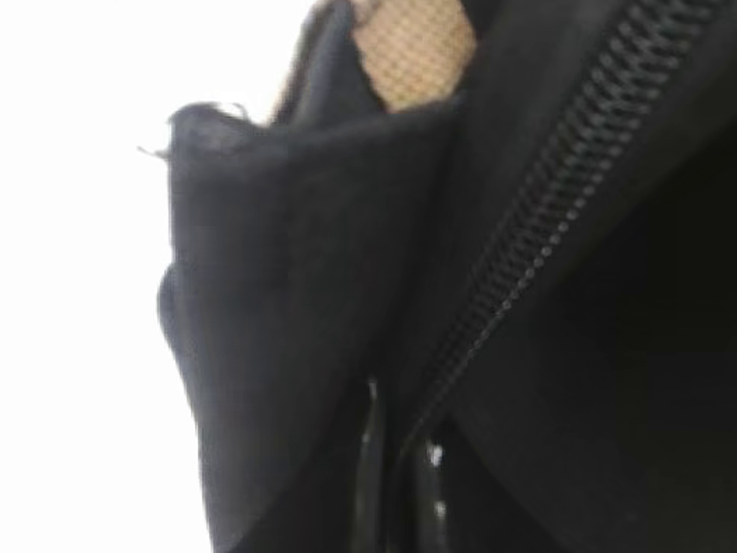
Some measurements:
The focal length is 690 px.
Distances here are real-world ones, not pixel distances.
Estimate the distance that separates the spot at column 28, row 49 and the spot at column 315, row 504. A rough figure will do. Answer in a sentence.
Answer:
The actual distance between the spot at column 28, row 49 and the spot at column 315, row 504 is close to 41cm.
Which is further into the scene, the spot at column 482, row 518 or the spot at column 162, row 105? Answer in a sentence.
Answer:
Of the spot at column 482, row 518 and the spot at column 162, row 105, the one sitting further away is the spot at column 162, row 105.
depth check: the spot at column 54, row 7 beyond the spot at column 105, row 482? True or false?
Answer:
True
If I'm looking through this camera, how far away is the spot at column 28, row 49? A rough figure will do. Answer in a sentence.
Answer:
In camera coordinates, the spot at column 28, row 49 has a depth of 41cm.
